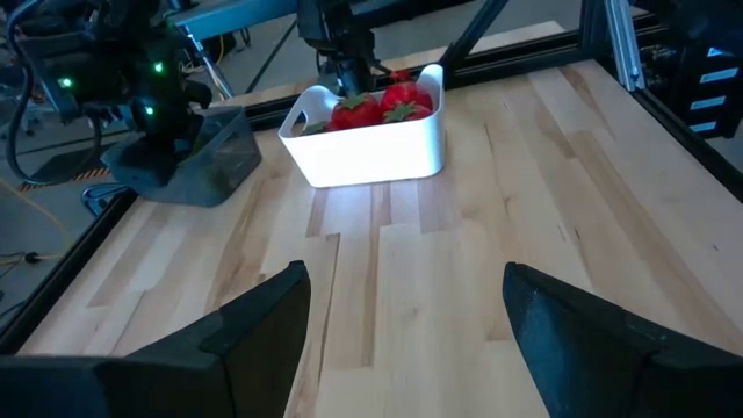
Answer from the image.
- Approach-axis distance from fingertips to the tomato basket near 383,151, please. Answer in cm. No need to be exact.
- 33 centimeters
